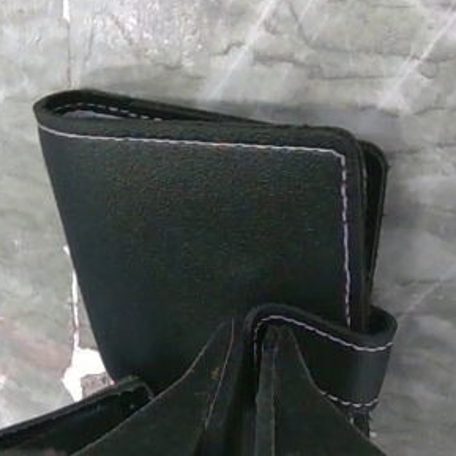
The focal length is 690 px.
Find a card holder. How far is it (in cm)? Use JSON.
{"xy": [221, 207], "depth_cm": 14.0}
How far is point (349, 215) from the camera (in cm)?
13.3
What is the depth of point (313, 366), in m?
0.150
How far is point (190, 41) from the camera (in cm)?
14.0
